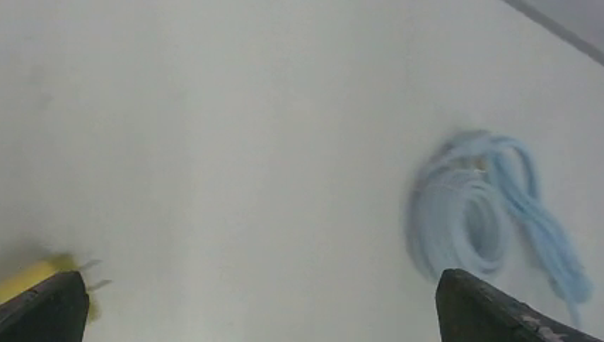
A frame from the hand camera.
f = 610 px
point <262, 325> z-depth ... 42 centimetres.
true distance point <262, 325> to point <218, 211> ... 9 centimetres.
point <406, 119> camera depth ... 56 centimetres.
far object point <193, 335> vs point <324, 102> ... Point <324, 102>.
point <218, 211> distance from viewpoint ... 41 centimetres.
